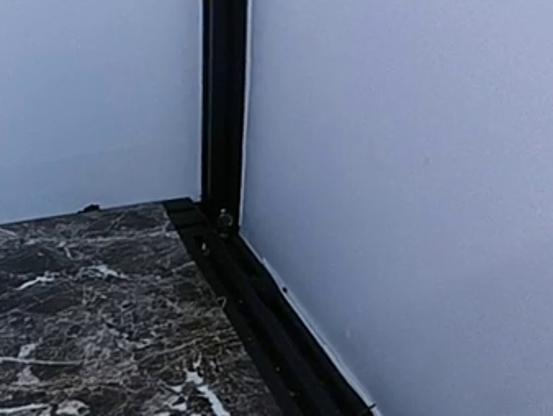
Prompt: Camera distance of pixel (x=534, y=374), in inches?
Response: 8.7 in

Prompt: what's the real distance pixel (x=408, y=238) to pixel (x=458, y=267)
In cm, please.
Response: 4.1 cm

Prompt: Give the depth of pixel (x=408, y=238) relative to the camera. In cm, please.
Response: 30.1 cm

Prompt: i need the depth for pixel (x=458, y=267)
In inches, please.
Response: 10.5 in

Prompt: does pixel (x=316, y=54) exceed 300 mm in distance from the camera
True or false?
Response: true

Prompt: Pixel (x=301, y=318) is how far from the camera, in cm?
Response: 42.9 cm

